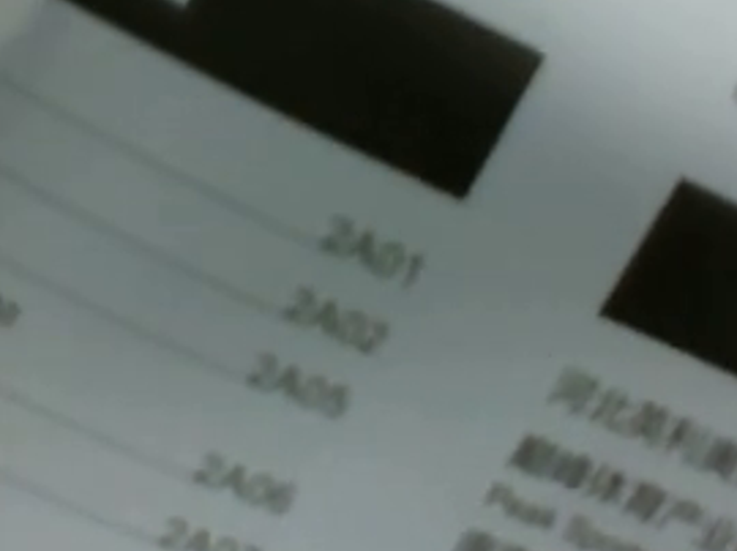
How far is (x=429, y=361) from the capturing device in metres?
0.130

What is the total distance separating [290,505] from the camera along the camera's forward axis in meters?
0.133

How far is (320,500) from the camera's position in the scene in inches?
5.22

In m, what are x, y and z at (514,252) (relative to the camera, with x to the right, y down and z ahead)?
(0.011, -0.002, 0.127)

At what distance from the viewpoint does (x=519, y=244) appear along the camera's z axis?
127 mm

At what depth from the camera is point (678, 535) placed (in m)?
0.129

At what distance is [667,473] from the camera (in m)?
0.129

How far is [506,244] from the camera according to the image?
0.127 metres

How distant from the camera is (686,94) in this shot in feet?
0.406

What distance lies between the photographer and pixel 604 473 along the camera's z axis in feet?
0.424
